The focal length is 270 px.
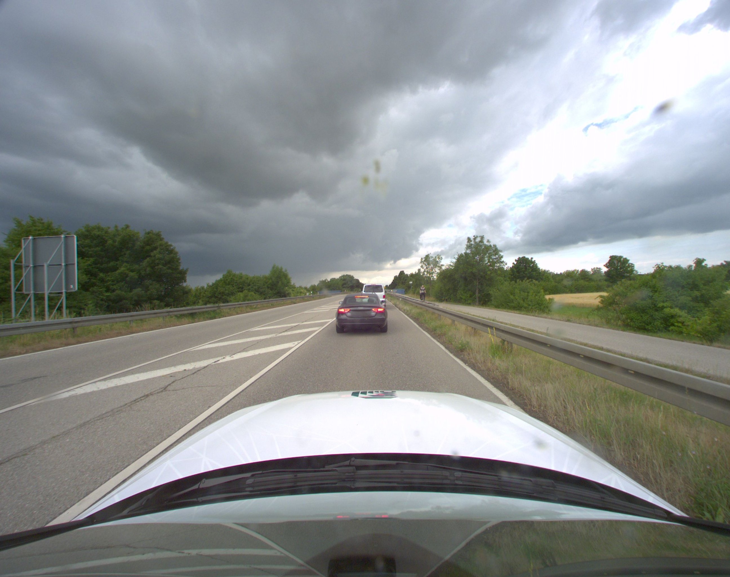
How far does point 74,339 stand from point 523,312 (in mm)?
19227

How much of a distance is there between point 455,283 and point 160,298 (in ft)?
95.1

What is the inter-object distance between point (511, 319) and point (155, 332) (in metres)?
15.1

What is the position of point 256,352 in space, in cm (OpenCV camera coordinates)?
(-281, 160, 677)

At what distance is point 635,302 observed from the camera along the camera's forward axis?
31.3 feet

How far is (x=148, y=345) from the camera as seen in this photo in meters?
7.82

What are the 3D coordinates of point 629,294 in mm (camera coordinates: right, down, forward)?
(9100, 261, 9599)

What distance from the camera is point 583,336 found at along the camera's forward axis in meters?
8.27

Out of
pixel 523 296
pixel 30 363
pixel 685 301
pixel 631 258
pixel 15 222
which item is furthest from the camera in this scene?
pixel 631 258

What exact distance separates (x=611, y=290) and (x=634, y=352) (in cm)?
678

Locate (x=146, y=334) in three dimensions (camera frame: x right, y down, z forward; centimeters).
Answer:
(-825, 172, 1007)

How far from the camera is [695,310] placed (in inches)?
338

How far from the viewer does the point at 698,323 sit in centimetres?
816

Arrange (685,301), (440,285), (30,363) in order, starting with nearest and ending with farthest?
(30,363), (685,301), (440,285)

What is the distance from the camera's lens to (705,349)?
6.35 metres

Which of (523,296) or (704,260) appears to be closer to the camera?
(704,260)

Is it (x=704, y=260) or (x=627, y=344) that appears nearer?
(x=627, y=344)

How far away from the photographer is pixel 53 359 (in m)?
6.43

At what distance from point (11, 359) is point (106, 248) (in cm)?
2282

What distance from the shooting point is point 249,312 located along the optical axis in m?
19.7

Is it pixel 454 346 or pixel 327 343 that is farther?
pixel 327 343

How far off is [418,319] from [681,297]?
28.3 feet

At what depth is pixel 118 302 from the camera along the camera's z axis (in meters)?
22.7
